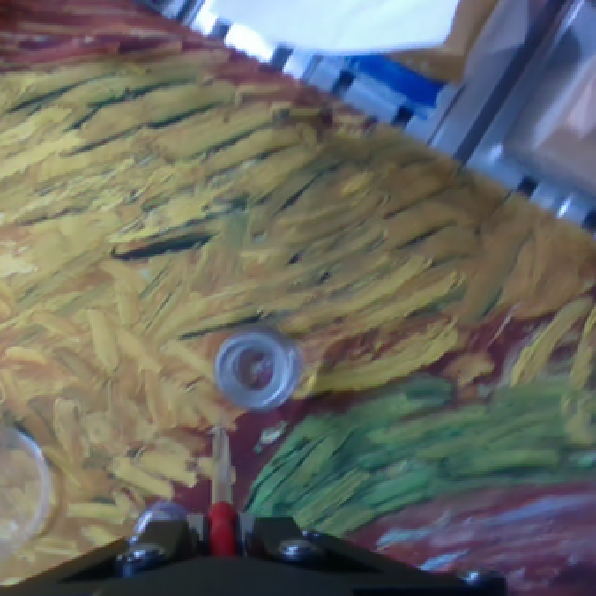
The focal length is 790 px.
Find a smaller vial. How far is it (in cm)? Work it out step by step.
Pixel: (258, 367)
Edge pixels: (216, 369), (300, 369)
Size in pixels = 300 - 216 = 84 px
True size: about 4.3 cm
Distance from the camera = focal length * true size / size in pixels = 790 * 4.3 / 84 = 40.4 cm
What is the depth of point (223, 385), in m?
0.401
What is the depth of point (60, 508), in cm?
47.7
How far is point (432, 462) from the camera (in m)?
0.449
